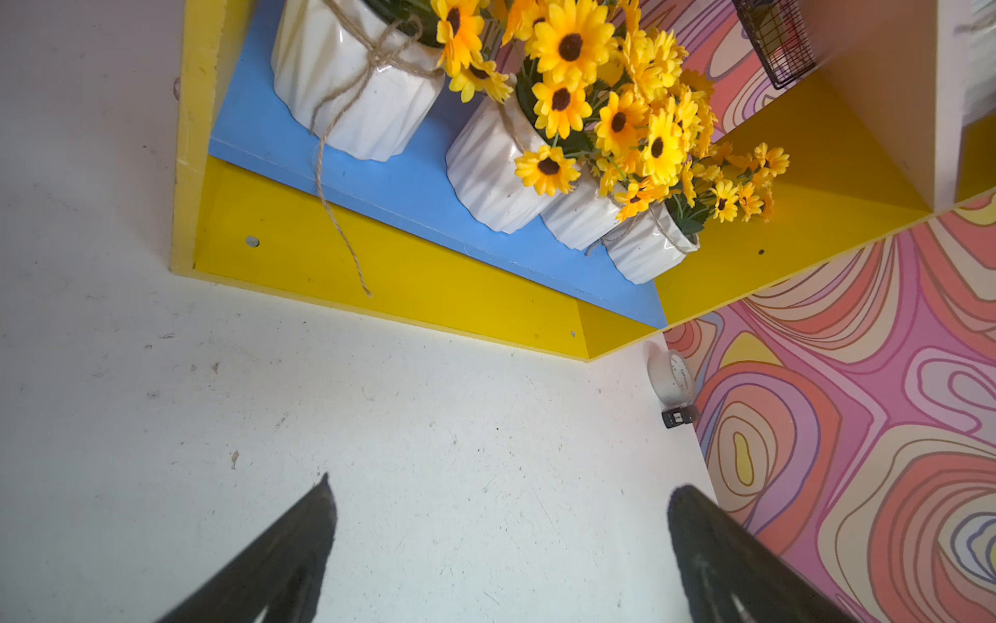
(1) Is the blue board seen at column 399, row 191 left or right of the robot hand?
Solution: left
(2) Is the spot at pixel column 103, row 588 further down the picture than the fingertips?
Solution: Yep.
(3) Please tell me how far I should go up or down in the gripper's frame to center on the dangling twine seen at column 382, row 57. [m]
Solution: up: 0.114
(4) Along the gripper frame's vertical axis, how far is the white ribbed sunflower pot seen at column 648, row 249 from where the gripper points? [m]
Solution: down: 0.039
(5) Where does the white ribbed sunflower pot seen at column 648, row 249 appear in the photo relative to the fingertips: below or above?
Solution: Above.
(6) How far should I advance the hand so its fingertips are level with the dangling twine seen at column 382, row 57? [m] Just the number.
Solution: 0.150
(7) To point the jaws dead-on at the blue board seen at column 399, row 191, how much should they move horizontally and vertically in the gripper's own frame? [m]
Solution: left: 0.070, up: 0.046
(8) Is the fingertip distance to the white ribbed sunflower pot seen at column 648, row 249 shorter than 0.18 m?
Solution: Nope.
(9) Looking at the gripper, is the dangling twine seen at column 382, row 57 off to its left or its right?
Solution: left
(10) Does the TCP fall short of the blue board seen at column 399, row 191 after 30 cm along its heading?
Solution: Nope.
